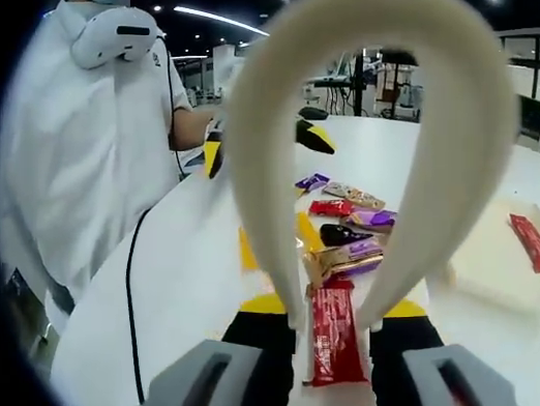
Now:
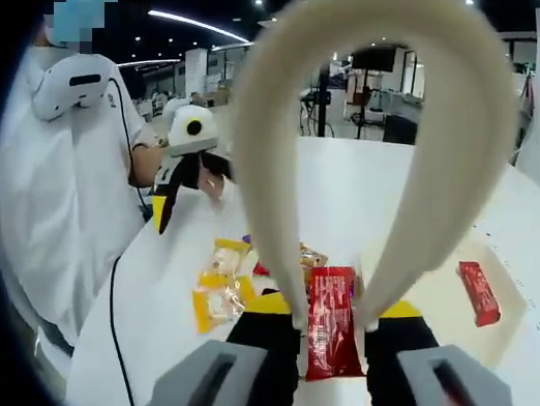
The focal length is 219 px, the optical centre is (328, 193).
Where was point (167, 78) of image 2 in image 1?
[194, 74]
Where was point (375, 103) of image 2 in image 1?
[404, 99]
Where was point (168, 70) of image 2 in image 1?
[195, 67]
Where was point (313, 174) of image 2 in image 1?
[359, 142]
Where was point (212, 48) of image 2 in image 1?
[240, 44]
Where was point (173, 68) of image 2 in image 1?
[200, 65]
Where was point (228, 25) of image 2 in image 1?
[255, 21]
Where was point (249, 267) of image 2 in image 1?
[303, 209]
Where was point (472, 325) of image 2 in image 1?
[529, 271]
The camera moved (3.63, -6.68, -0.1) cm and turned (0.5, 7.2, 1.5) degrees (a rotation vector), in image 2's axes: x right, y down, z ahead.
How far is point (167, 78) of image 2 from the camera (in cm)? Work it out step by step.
In image 1: (194, 74)
Lens distortion: too large to triangulate
Estimated depth ≈ 428.4 cm
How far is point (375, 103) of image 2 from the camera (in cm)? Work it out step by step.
In image 1: (404, 99)
Lens distortion: too large to triangulate
Estimated depth ≈ 418.5 cm
